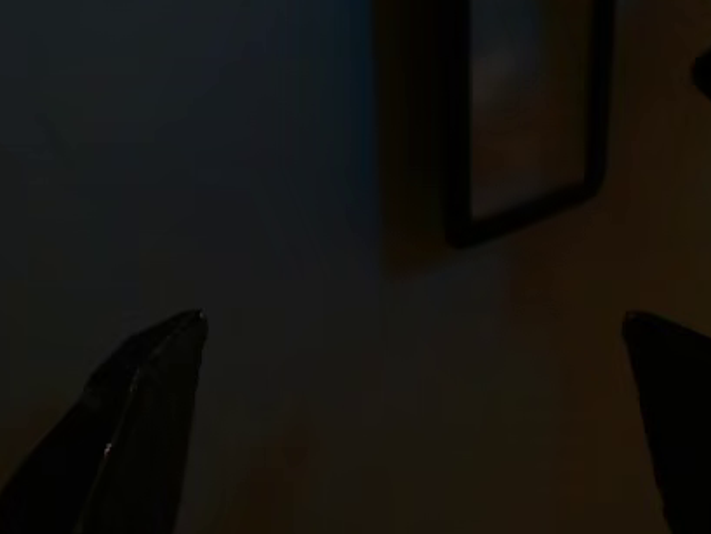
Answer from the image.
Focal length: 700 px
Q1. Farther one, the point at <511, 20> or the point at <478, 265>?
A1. the point at <478, 265>

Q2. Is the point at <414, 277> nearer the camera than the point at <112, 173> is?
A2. no

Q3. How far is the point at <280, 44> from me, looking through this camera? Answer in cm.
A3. approximately 17.2cm

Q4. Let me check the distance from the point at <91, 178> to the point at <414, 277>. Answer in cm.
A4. approximately 10.3cm

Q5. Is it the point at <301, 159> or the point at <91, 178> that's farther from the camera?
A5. the point at <301, 159>

